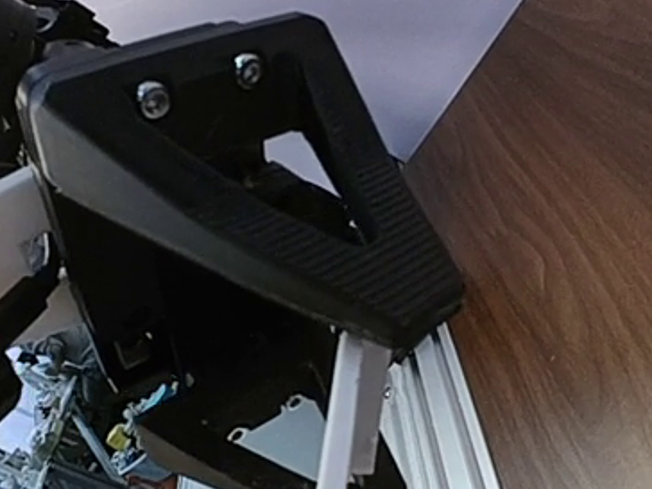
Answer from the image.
Using depth, how far is the point at (437, 437) from the point at (280, 74)? No need to be exact. Reply in plain English. The point at (437, 437) and the point at (280, 74) are 36 centimetres apart.
Checking: how far is the point at (366, 113) from my camera right now? No need to be exact. Reply in plain English. The estimated depth of the point at (366, 113) from the camera is 11 centimetres.
Now determine: the point at (47, 273) or the point at (343, 278), which is farther from the camera? Reply in plain English. When the point at (47, 273) and the point at (343, 278) are compared by camera distance, the farther is the point at (47, 273).
Is the point at (437, 437) out past 100 centimetres from the camera? Yes or no? No
